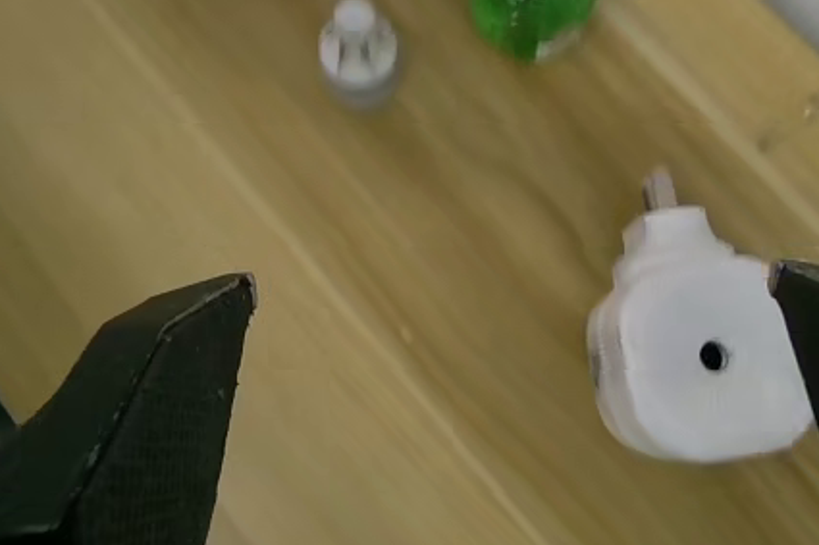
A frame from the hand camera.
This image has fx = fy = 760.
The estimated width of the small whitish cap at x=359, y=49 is 2.8 cm.
